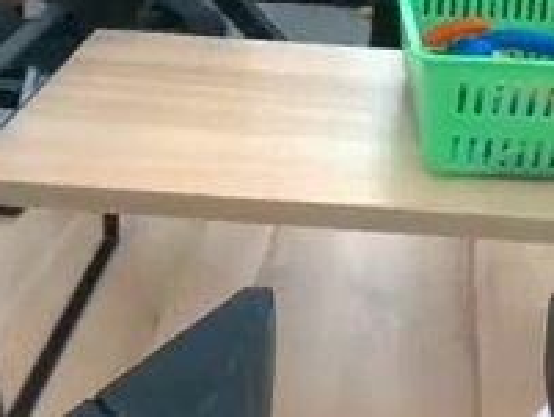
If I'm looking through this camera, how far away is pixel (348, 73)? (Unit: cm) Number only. 48.3
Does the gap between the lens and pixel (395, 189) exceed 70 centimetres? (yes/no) no
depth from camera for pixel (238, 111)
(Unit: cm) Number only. 43.3
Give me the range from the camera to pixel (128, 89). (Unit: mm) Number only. 453
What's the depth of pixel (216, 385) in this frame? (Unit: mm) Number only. 78
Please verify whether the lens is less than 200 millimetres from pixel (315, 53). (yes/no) no
